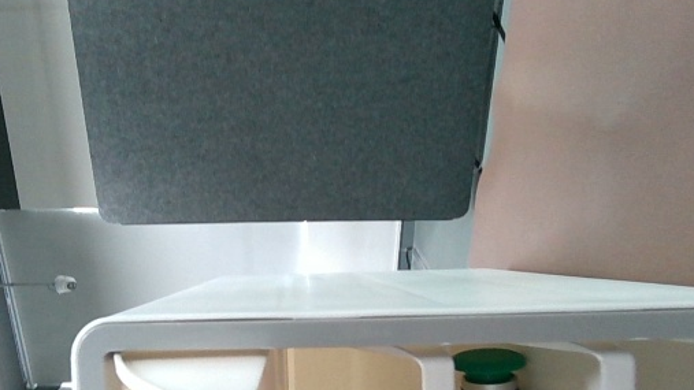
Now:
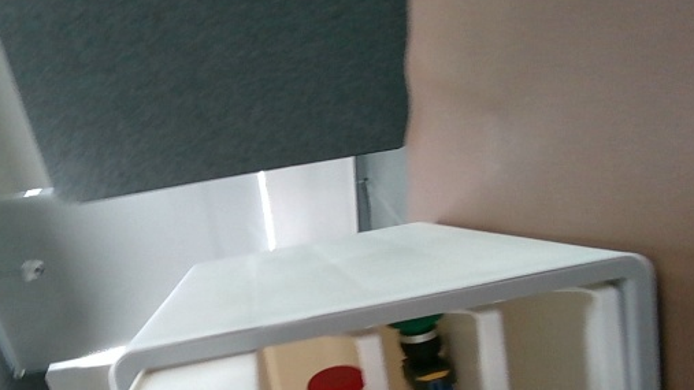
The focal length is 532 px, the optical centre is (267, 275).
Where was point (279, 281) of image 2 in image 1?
[319, 290]
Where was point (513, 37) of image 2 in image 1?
[652, 39]
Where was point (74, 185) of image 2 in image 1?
[120, 206]
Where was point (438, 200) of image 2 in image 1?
[511, 246]
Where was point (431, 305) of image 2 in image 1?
[537, 328]
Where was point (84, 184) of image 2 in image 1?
[129, 206]
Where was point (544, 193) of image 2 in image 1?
[674, 231]
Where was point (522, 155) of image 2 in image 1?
[644, 184]
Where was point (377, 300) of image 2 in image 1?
[458, 309]
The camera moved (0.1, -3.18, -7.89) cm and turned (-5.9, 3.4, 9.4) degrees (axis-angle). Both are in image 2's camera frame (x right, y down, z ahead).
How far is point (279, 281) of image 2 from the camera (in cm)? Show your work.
In image 1: (319, 290)
Lens distortion: small
Without the rotation = (319, 290) rotated by (5.9, -3.4, -9.4) degrees = (285, 229)
Shift in y = 229 - 281 = -52 px
Pixels from centre = 229 - 275 = -46 px
Depth = (focal length · move down - pixels from centre · move ahead) / shift = (532 · (-3.18) - (-46) · (-7.89)) / (-52) = (-1691.76 - 362.94) / (-52) = -2054.7 / (-52) = 39.5 cm
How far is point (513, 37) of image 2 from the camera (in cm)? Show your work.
In image 1: (652, 39)
Lens distortion: small
Without the rotation = (652, 39) rotated by (5.9, -3.4, -9.4) degrees = (578, -79)
Shift in y = -79 - 37 = -116 px
Pixels from centre = -79 - 275 = -354 px
Depth = (focal length · move down - pixels from centre · move ahead) / shift = (532 · (-3.18) - (-354) · (-7.89)) / (-116) = (-1691.76 - 2793.06) / (-116) = -4484.82 / (-116) = 38.7 cm
